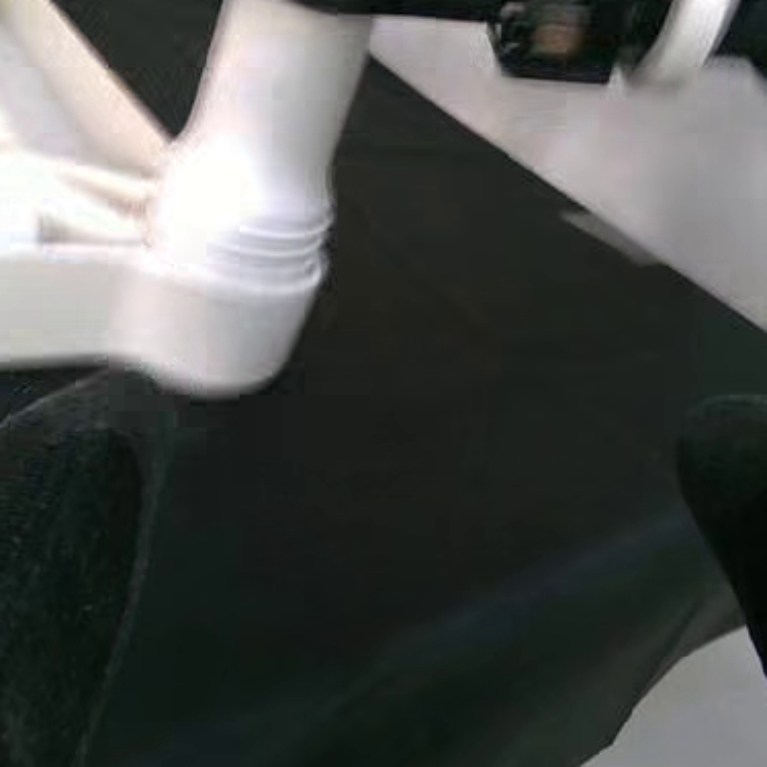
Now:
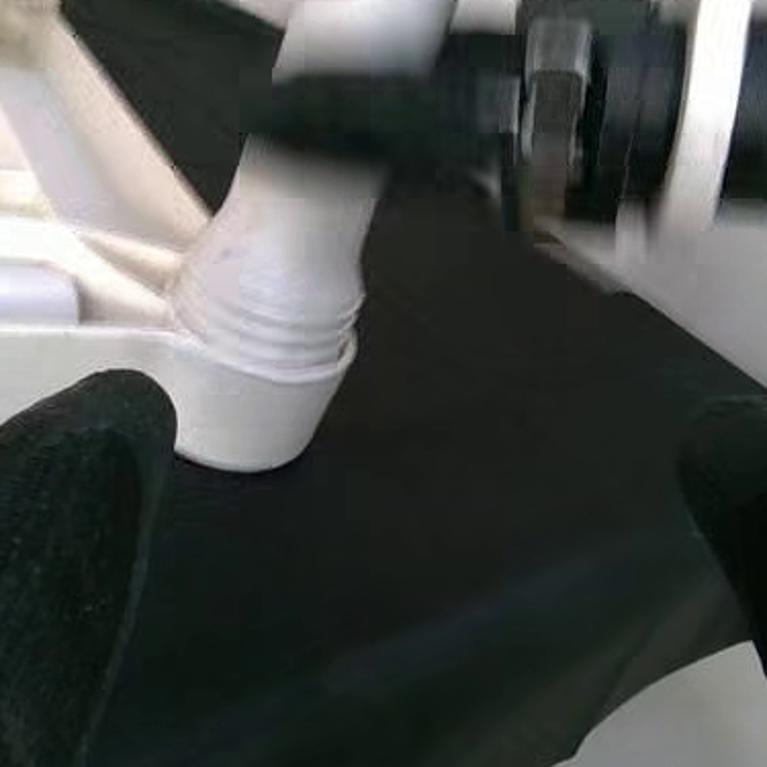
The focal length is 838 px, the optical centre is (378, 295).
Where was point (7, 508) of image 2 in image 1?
on the gripper
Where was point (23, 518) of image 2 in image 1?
on the gripper
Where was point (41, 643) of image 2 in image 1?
on the gripper
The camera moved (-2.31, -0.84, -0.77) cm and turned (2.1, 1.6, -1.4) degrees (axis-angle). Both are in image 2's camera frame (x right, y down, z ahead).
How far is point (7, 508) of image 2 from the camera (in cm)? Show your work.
Same point in image 1: it moves with the camera, so can't triangulate
Depth by eye ≈ 6.8 cm
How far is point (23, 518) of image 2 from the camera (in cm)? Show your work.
Same point in image 1: it moves with the camera, so can't triangulate
Depth by eye ≈ 6.7 cm
